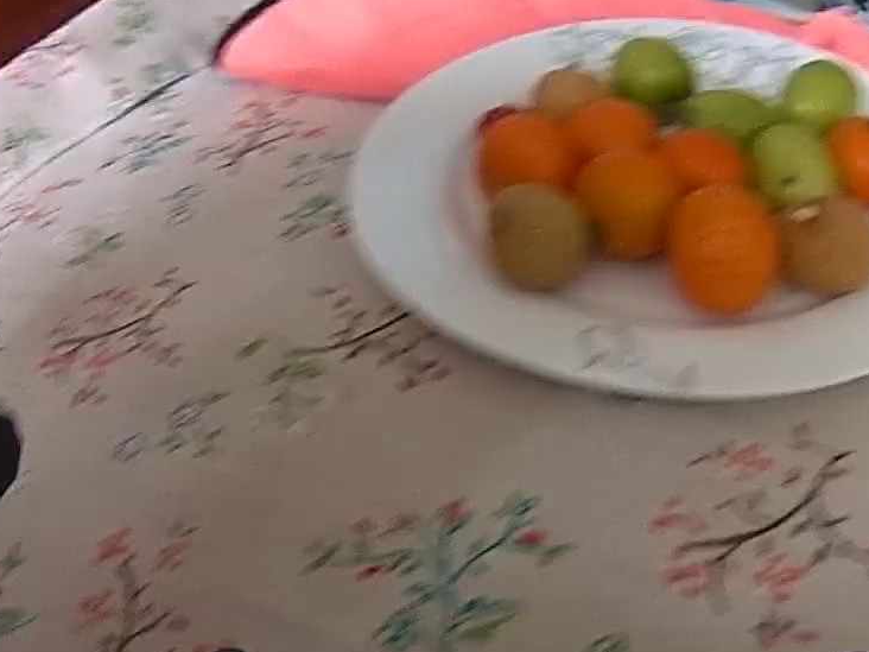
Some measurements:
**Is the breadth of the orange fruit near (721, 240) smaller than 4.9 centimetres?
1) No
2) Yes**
2) Yes

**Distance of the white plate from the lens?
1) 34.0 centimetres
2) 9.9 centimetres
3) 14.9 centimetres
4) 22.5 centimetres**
4) 22.5 centimetres

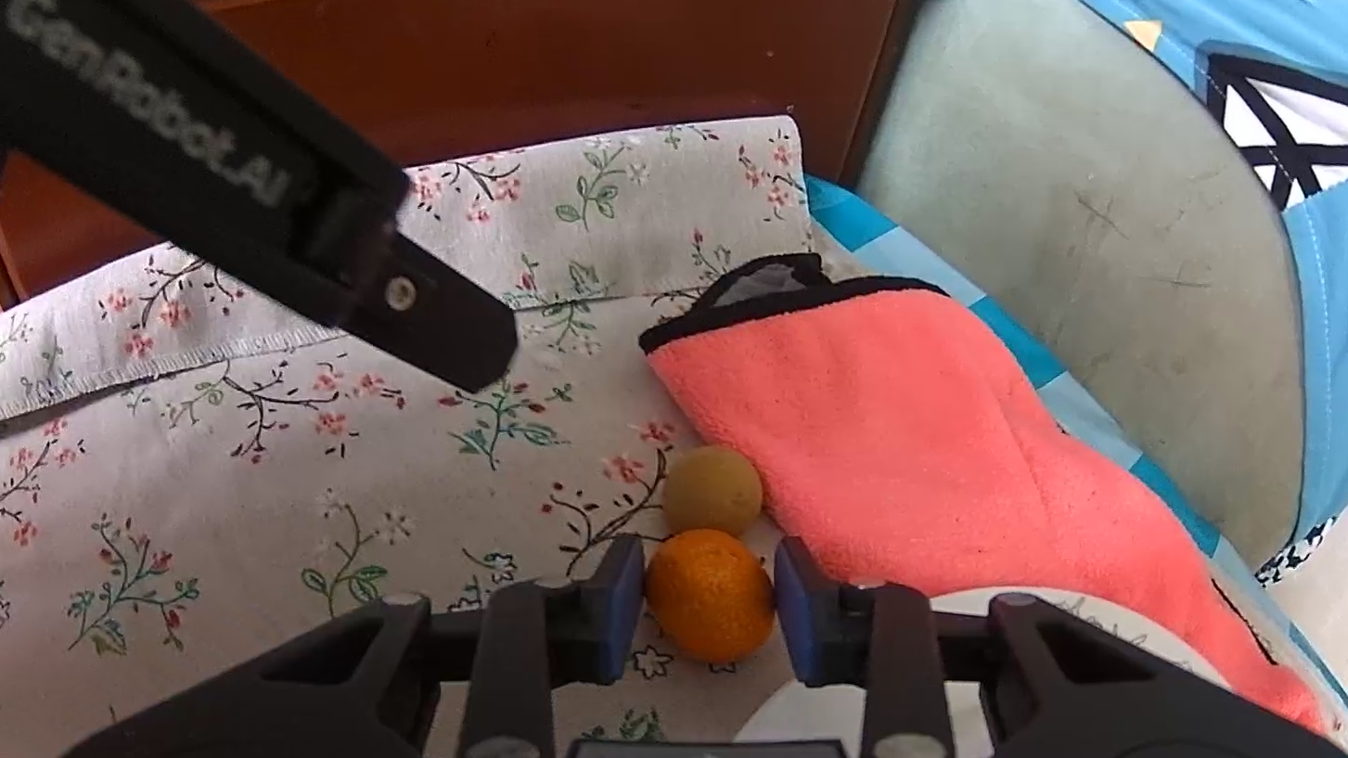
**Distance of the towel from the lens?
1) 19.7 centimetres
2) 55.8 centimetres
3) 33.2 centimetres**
1) 19.7 centimetres

